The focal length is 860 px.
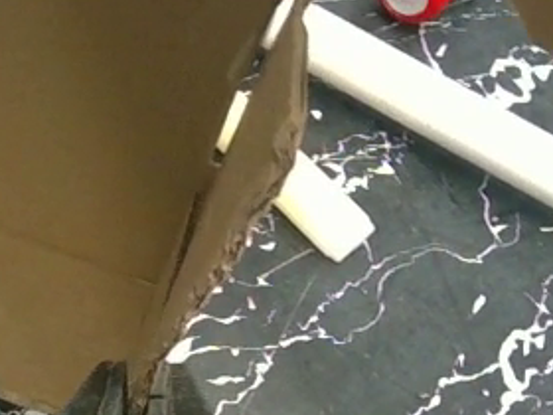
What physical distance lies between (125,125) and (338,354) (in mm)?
129

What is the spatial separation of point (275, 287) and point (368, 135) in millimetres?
94

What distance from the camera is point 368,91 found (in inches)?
14.39

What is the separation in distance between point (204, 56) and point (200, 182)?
4.1 centimetres

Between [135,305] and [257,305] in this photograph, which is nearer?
[135,305]

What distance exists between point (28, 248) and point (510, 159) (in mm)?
203

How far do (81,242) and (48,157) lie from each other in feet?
0.117

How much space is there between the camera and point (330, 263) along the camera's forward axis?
325 mm

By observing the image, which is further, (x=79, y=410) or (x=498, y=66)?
(x=498, y=66)

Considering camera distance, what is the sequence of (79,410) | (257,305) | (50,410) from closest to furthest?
(79,410) → (50,410) → (257,305)

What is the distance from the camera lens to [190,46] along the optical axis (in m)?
0.189

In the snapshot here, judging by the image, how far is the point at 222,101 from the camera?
199 millimetres

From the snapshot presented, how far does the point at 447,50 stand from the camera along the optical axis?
1.399ft

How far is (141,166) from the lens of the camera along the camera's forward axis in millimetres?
222

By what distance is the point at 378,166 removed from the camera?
1.196ft

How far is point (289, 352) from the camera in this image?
0.969ft

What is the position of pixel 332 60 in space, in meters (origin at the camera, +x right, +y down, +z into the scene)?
(0.022, -0.060, 0.364)

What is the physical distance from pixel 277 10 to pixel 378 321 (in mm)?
163

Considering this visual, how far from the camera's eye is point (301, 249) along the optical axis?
324mm

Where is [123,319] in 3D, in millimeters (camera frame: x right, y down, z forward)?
(-47, 34, 258)

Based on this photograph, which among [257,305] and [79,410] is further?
[257,305]

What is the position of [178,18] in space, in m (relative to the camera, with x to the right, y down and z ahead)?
(-0.021, -0.040, 0.185)

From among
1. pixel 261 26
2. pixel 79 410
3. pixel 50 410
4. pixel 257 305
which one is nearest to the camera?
pixel 79 410
